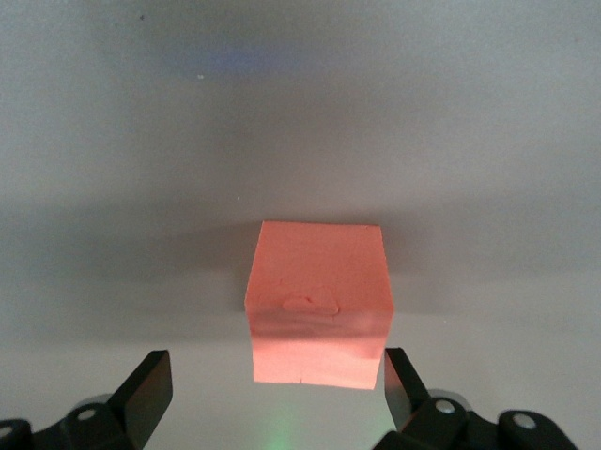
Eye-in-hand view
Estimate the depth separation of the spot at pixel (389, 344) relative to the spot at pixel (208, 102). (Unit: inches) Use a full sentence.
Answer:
From the camera, the spot at pixel (389, 344) is more distant than the spot at pixel (208, 102) by 3.4 in.
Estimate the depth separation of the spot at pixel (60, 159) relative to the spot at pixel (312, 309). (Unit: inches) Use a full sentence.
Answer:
From the camera, the spot at pixel (60, 159) is more distant than the spot at pixel (312, 309) by 1.3 in.
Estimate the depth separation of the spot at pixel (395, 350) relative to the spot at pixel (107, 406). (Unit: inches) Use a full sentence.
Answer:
From the camera, the spot at pixel (395, 350) is more distant than the spot at pixel (107, 406) by 1.4 in.
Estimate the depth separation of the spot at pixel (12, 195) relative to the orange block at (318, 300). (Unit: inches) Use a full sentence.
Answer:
From the camera, the spot at pixel (12, 195) is more distant than the orange block at (318, 300) by 1.8 in.
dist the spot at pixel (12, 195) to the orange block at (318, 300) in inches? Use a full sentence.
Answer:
In the real scene, the spot at pixel (12, 195) and the orange block at (318, 300) are separated by 6.9 in, point to point.
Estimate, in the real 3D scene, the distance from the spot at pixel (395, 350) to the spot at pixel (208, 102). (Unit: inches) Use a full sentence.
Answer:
The spot at pixel (395, 350) and the spot at pixel (208, 102) are 5.1 in apart.
